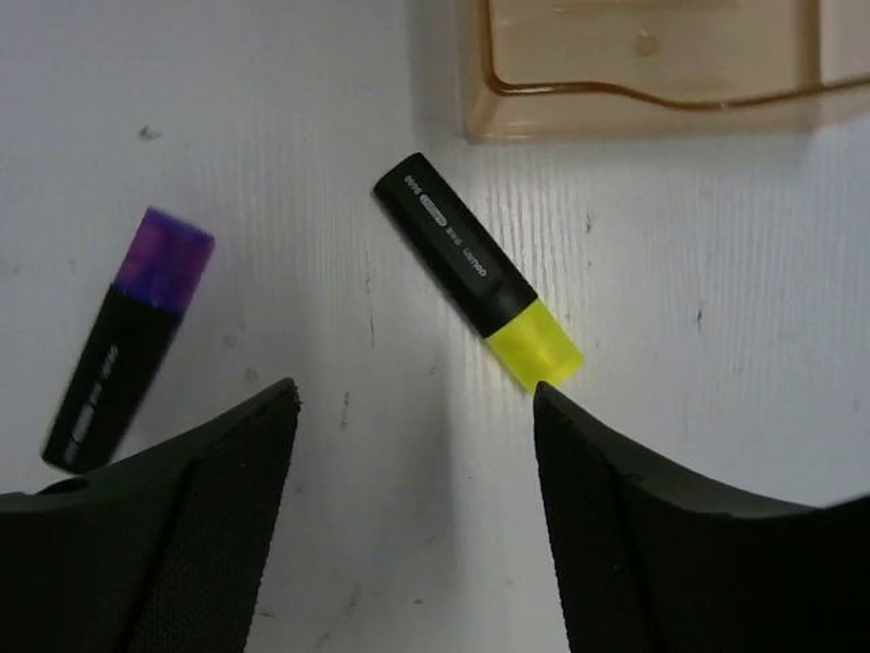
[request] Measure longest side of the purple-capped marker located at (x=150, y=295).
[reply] Somewhere around 10 centimetres.
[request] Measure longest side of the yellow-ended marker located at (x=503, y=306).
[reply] Somewhere around 10 centimetres.
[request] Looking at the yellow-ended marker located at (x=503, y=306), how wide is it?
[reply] It's about 3 centimetres across.
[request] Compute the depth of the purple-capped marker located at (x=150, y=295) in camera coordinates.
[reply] It's about 19 centimetres away.
